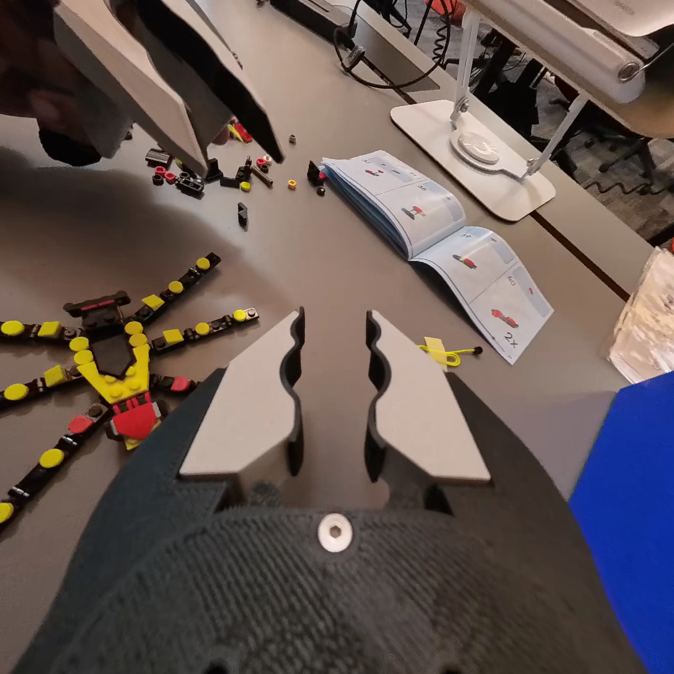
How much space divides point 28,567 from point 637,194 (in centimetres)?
373.8

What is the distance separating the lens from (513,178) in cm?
38.7

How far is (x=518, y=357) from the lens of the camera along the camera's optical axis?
24.8cm

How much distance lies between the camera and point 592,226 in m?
0.394

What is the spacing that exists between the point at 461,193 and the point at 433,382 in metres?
0.340

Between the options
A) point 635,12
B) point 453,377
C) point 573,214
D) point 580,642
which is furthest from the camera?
point 573,214

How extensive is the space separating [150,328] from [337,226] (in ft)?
0.569

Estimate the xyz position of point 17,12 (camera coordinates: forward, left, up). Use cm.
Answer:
(12.4, 14.1, 14.3)

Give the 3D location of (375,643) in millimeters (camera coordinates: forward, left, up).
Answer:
(39, -5, -42)

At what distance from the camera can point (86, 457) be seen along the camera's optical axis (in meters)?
0.140

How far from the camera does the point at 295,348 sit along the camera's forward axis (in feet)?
0.340

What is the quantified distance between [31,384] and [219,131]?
0.176 metres

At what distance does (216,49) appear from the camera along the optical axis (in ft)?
0.495

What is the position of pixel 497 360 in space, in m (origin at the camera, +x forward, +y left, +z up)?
(0.241, -0.136, -0.019)

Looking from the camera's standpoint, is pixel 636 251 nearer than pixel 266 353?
No

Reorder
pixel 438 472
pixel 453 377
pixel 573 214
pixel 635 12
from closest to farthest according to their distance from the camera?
pixel 438 472, pixel 453 377, pixel 635 12, pixel 573 214

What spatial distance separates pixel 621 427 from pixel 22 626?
361mm

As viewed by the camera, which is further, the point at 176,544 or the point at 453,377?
the point at 453,377

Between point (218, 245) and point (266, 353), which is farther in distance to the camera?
point (218, 245)

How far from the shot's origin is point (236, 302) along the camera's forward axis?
200 mm

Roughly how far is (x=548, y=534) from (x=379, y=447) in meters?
0.036

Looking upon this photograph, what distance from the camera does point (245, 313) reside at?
191 mm

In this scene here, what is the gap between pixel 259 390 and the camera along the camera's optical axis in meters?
0.085
